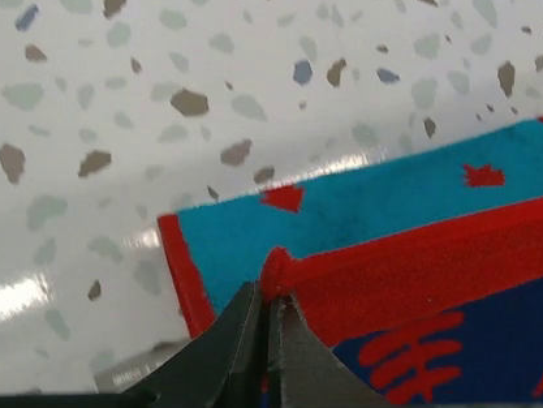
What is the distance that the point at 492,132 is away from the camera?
13.23 inches

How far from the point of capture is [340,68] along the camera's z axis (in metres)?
0.316

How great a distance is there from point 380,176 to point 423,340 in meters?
0.104

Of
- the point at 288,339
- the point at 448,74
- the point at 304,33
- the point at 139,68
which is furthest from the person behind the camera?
the point at 448,74

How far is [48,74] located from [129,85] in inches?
1.63

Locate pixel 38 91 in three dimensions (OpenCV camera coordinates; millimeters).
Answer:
(-123, -59, 273)

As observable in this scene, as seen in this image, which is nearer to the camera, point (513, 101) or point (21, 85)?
point (21, 85)

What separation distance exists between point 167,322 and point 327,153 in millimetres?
134

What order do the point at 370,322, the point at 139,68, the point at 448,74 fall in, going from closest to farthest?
the point at 370,322
the point at 139,68
the point at 448,74

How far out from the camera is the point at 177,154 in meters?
0.286

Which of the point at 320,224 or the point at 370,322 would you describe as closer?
the point at 370,322

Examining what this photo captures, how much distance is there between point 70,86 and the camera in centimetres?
27.7

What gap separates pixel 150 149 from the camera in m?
0.283

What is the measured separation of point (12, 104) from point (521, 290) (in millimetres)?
323

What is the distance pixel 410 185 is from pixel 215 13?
0.501ft

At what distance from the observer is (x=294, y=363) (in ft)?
0.287

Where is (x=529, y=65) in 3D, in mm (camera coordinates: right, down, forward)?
(183, -98, 351)

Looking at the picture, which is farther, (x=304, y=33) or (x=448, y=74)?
(x=448, y=74)

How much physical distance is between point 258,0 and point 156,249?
16.0 centimetres

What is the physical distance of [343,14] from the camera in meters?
0.321

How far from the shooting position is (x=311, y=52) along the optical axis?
313 mm

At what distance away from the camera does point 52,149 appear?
0.271 m

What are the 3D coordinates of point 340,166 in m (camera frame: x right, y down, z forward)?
(0.042, -0.023, 0.308)
